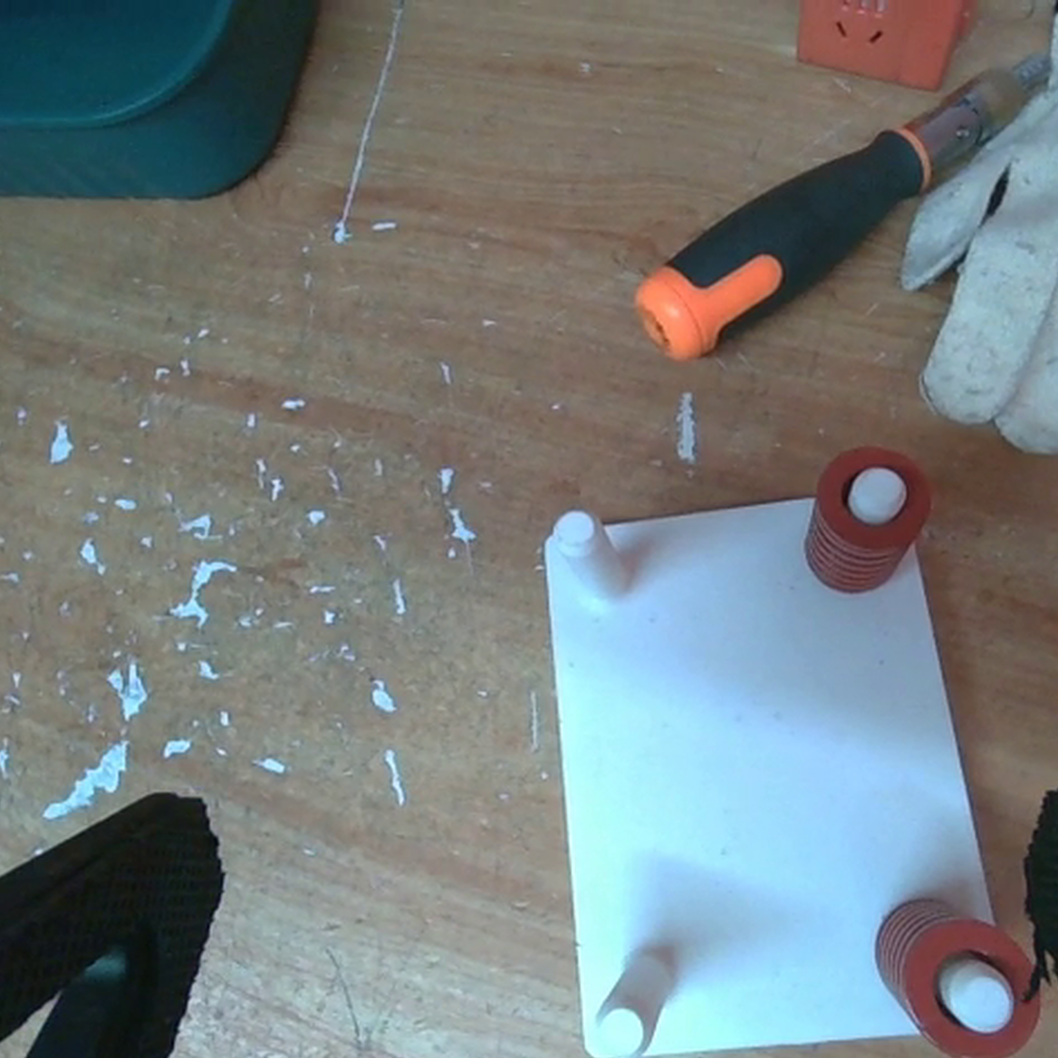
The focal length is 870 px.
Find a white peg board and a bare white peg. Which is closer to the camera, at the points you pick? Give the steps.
White peg board: at (766, 793), depth: about 26.2 cm
Bare white peg: at (628, 1016), depth: about 19.5 cm
Depths: 19.5 < 26.2
Closer to the camera: bare white peg
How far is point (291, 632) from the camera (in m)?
0.313
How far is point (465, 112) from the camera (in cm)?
37.3
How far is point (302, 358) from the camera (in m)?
0.347
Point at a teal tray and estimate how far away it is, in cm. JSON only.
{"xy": [12, 79], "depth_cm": 41.0}
